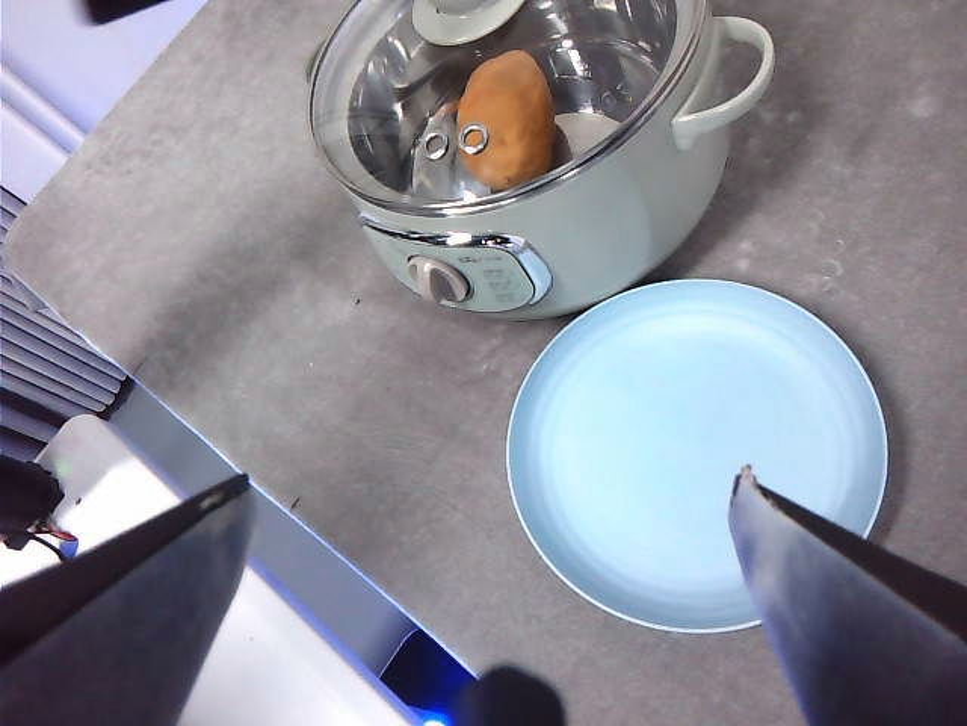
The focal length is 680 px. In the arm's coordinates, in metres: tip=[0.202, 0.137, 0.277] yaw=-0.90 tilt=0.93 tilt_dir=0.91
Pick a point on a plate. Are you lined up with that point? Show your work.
Plate: pixel (695, 456)
Going straight down, the gripper lands at: (645, 661)
Offset right in the image ≈ 0.040 m
Offset up in the image ≈ 0.105 m
Image right, in the arm's axes = (cos(yaw), sin(yaw)) = (cos(-0.90), sin(-0.90)) = (0.622, -0.783)
Image up, in the arm's axes = (-sin(yaw), cos(yaw)) = (0.783, 0.622)
Move = offset right × image right + offset up × image up = 0.040 × (0.622, -0.783) + 0.105 × (0.783, 0.622) = (0.107, 0.034) m
New position = tip + move = (0.202, 0.137) + (0.107, 0.034) = (0.309, 0.171) m
Length of the move = √(0.107² + 0.034²) = 0.112 m
Lined up (within 0.02 m)? 0.112 ≥ 0.02, so no
